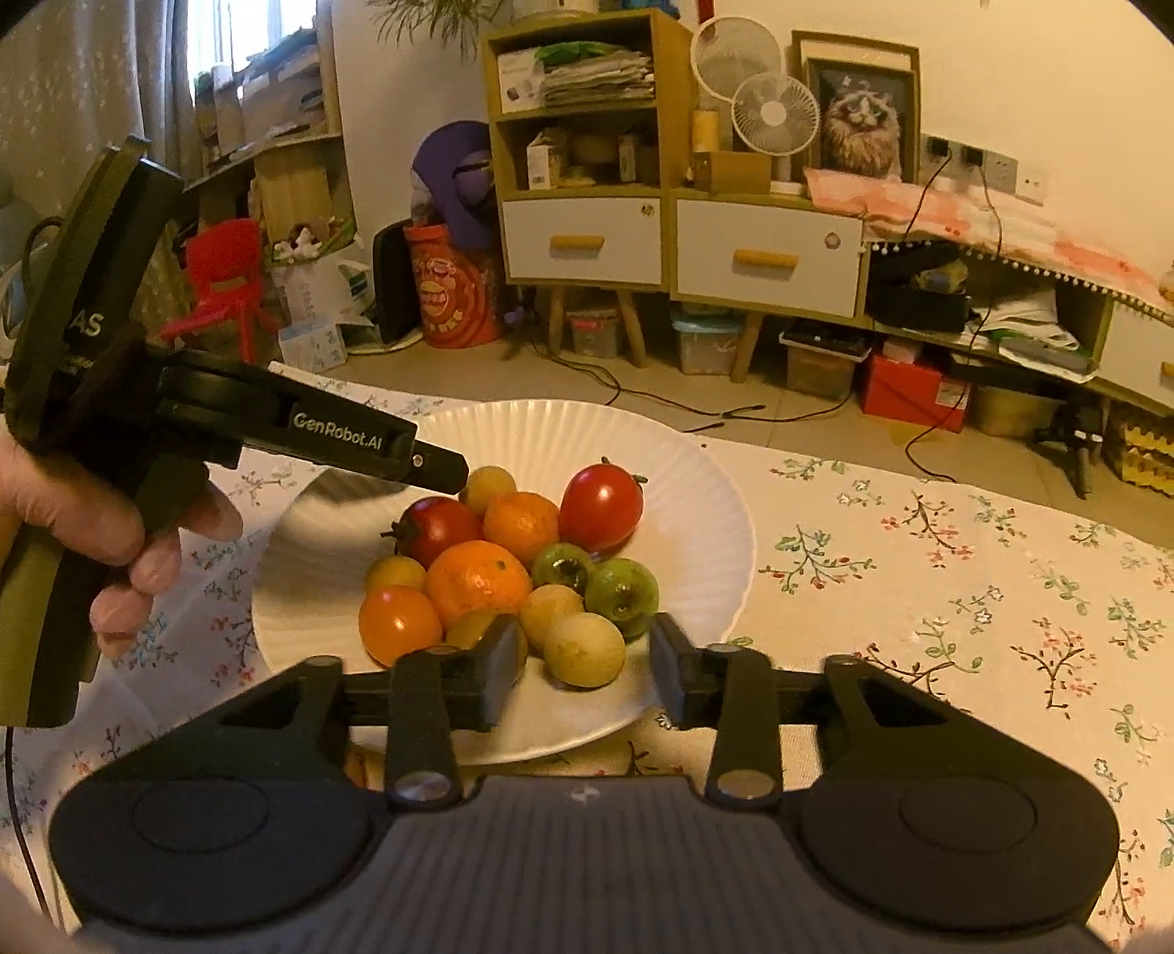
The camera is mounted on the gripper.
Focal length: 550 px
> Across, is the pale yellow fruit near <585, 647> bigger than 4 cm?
No
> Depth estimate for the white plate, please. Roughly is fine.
23 cm
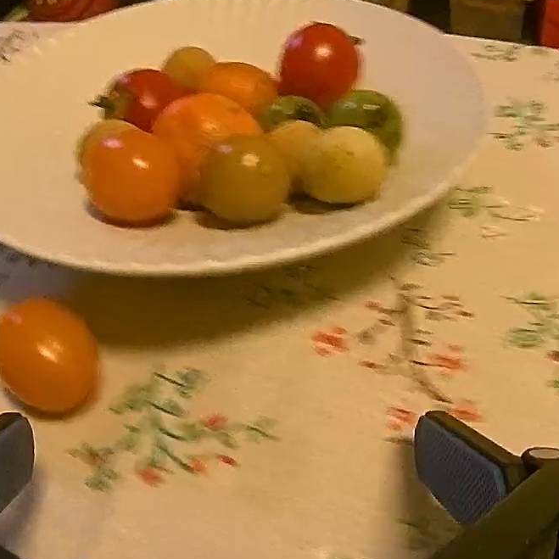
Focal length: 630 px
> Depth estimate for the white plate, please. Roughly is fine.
25 cm
